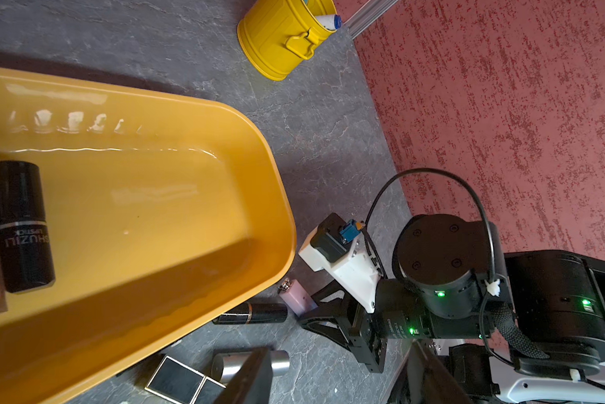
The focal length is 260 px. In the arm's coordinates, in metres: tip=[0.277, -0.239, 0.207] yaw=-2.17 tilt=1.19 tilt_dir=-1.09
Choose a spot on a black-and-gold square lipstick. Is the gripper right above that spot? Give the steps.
Black-and-gold square lipstick: at (180, 380)
Where the gripper would land: (148, 361)
Gap right in the image ≈ 0.019 m
Gap up in the image ≈ -0.011 m
Image right, in the arm's axes = (cos(yaw), sin(yaw)) = (cos(-2.17), sin(-2.17)) = (-0.564, -0.826)
Image up, in the arm's axes = (-sin(yaw), cos(yaw)) = (0.826, -0.564)
Move = gap right × image right + gap up × image up = 0.019 × (-0.564, -0.826) + (-0.011) × (0.826, -0.564) = (-0.020, -0.009) m
Goal = tip + move = (0.277, -0.239) + (-0.020, -0.009) = (0.257, -0.248) m
Distance to move = √((-0.020)² + (-0.009)²) = 0.022 m
Lined up (within 0.02 m)? 0.022 ≥ 0.02, so no
